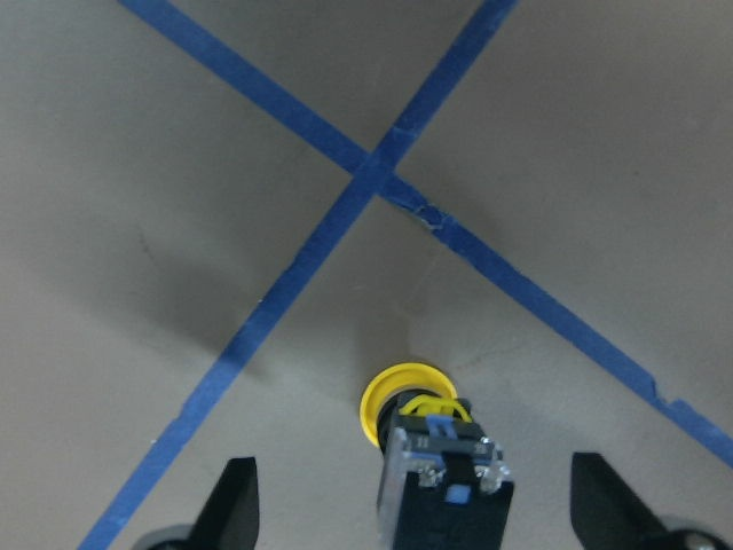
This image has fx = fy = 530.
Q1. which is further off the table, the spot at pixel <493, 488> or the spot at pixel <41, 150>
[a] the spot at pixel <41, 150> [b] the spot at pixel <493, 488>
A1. [b]

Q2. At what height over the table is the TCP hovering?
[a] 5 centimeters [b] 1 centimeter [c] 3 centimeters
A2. [a]

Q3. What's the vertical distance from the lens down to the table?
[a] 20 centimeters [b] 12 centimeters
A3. [a]

